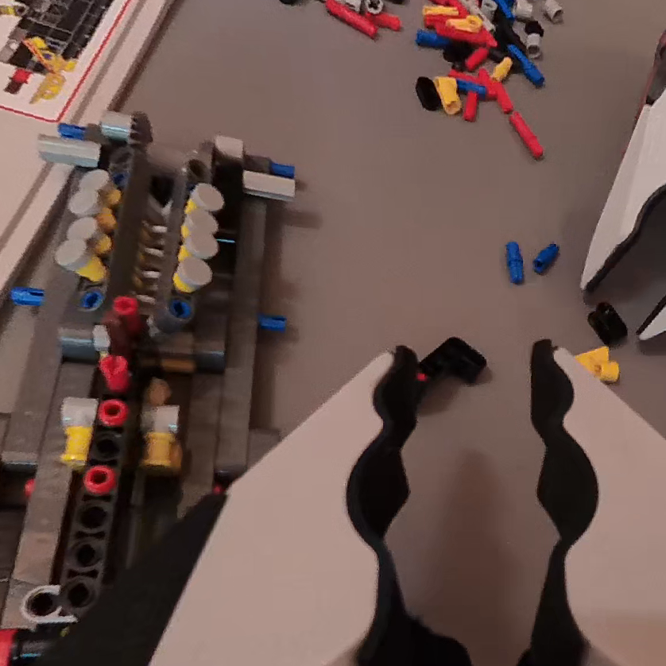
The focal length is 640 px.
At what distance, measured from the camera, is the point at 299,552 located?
8.4 cm

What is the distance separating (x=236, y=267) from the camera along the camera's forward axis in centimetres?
21.5

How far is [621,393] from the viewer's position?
0.22m

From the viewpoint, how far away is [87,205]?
18.4 cm

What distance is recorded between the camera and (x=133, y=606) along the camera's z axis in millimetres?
80

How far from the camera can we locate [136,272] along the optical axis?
0.19 m

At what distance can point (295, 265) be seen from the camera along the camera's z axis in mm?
231
